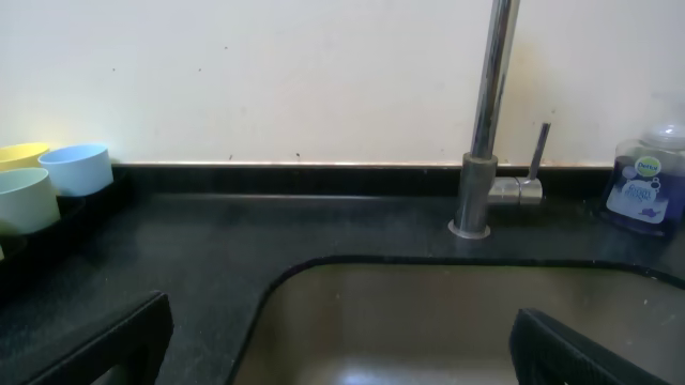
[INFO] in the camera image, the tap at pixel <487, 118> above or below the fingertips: above
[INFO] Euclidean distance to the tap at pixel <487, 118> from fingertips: 0.32 metres
